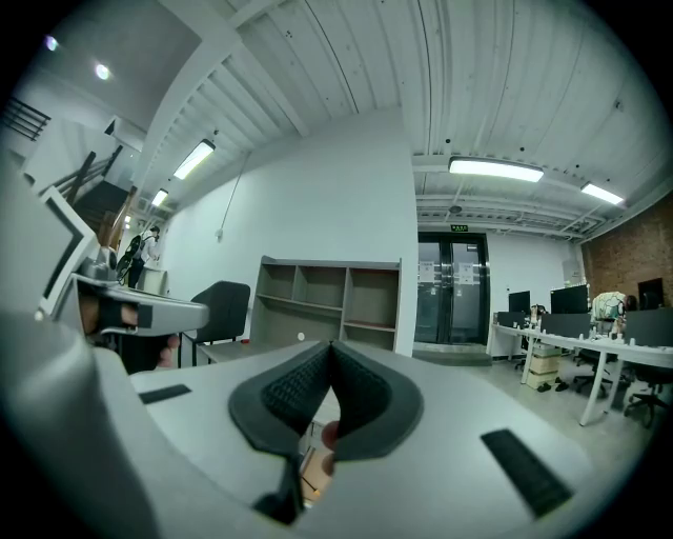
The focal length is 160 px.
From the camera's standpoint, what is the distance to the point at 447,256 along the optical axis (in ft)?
9.708

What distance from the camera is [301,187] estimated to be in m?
1.210

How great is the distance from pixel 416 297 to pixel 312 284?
1.978ft

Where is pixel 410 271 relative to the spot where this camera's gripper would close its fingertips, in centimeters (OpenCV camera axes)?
(40.3, -2.1, 67.4)

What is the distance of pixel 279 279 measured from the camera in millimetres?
1075

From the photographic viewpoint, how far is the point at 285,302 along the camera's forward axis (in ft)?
3.320

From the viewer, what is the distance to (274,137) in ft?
5.240

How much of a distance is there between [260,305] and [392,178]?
4.038 feet

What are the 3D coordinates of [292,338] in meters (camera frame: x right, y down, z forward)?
(-0.272, 0.474, 0.945)

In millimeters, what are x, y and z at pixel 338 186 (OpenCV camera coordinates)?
(21, -563, 1070)

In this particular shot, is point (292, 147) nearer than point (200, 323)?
No

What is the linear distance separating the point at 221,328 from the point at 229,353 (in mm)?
242

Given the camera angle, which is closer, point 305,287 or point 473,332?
point 305,287

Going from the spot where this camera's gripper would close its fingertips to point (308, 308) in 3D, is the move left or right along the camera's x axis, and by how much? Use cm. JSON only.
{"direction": "left", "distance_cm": 15.6}

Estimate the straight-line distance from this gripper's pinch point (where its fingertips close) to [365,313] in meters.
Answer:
0.758

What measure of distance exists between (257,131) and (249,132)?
10.4cm

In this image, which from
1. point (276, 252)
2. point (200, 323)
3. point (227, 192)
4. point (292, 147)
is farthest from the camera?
point (227, 192)

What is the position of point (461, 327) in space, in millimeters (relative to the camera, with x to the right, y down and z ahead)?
(2533, 1268, 2557)

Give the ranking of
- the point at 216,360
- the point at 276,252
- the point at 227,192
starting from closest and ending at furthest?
the point at 216,360
the point at 276,252
the point at 227,192

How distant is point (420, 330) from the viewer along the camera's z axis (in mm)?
2899

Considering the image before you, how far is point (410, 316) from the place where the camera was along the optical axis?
73.1cm

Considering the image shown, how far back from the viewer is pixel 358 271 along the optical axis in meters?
0.832

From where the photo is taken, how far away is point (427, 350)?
2672 millimetres

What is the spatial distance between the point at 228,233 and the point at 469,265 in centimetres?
416.2

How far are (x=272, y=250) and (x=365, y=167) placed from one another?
925 mm

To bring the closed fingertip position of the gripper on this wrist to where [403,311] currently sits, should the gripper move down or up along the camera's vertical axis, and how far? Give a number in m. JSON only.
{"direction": "down", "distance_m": 0.182}

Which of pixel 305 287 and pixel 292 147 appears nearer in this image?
pixel 305 287
